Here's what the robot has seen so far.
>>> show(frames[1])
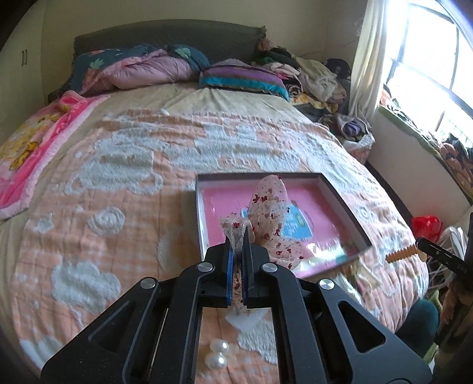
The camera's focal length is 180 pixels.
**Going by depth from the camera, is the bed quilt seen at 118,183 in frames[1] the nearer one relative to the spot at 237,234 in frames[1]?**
No.

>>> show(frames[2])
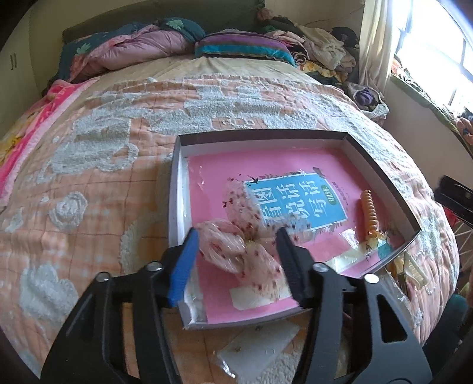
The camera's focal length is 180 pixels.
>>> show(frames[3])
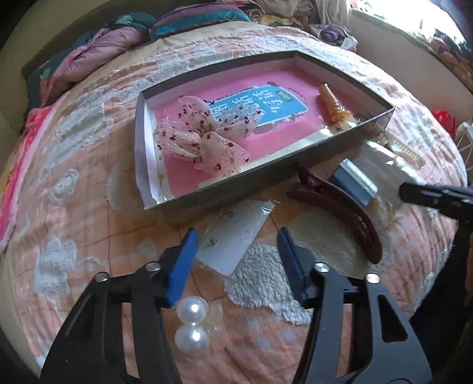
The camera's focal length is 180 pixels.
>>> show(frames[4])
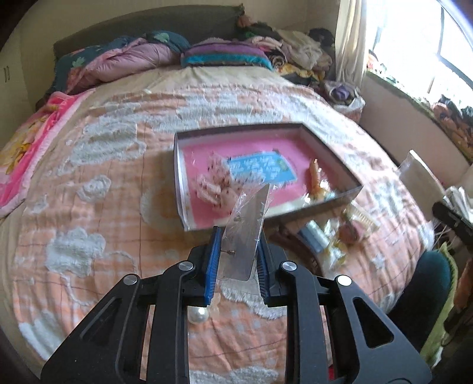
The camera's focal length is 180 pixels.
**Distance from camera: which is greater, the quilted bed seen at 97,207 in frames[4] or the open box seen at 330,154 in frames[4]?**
The open box.

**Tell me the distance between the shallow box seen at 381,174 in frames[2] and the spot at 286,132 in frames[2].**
Approx. 17.4 cm.

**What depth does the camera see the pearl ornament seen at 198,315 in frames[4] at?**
Approx. 15.1 cm.

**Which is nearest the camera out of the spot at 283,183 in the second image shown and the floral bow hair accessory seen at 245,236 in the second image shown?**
The floral bow hair accessory seen at 245,236 in the second image shown.

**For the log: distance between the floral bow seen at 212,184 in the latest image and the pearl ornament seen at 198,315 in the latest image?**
Approx. 17.2 cm.

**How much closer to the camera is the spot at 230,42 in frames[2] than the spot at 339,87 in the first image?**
65.1 cm.

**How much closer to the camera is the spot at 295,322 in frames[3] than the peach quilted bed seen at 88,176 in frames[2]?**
11.0 cm.

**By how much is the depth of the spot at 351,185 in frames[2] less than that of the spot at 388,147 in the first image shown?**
101.9 cm.

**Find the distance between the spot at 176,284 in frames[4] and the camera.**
Approx. 6.6 cm.

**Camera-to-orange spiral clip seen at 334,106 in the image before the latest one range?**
Approx. 18.6 cm.

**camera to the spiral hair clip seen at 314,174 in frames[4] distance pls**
Approx. 30.5 cm.

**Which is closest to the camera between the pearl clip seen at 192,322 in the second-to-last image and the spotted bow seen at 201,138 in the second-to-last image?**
The pearl clip.

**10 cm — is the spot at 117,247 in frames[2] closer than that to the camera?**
No.

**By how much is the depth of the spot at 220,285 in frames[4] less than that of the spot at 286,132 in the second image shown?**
7.5 cm.

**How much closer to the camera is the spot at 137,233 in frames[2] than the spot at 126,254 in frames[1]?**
6.1 cm.

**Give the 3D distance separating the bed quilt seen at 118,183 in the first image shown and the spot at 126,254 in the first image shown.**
Approx. 17.2 cm.

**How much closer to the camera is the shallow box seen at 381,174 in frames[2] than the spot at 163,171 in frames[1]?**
15.7 cm.

